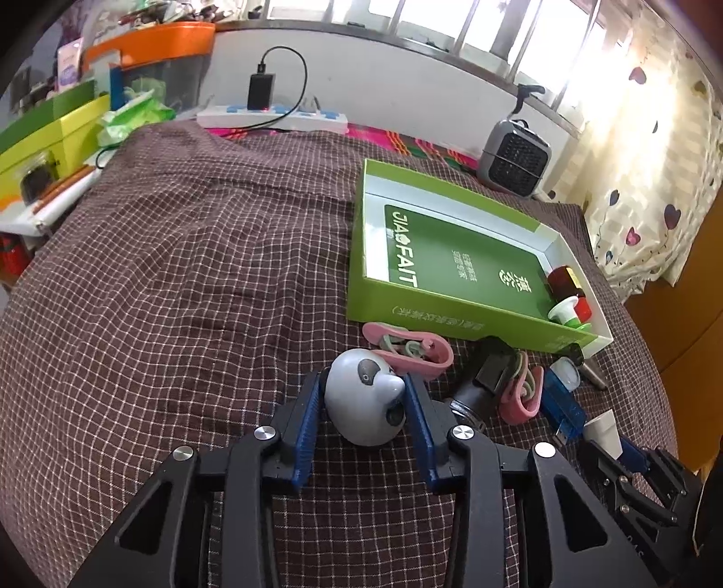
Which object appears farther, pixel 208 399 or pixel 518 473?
pixel 208 399

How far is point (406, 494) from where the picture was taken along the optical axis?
0.104 m

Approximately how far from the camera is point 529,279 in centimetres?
23.7

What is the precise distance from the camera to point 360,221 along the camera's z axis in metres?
0.162

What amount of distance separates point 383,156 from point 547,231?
21.6 centimetres

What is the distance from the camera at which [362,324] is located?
0.517 feet

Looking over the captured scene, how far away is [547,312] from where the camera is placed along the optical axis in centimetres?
21.4

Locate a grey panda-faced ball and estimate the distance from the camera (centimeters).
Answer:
(368, 405), 10.7 centimeters

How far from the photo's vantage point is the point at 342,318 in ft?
0.516

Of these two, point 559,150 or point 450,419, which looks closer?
point 450,419

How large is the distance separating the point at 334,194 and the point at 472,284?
5.63 inches

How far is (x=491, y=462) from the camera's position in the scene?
0.202 feet

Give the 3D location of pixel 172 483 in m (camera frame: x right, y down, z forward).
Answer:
(-0.050, 0.046, 0.050)

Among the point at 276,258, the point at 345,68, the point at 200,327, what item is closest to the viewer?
the point at 200,327

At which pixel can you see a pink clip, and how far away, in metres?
[409, 347], 0.144 metres

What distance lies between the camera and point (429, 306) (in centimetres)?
14.2

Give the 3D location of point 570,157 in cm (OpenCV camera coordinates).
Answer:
(51.3, -36.6, 46.2)

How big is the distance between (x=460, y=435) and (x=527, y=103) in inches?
27.62

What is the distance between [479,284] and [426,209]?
0.095 metres
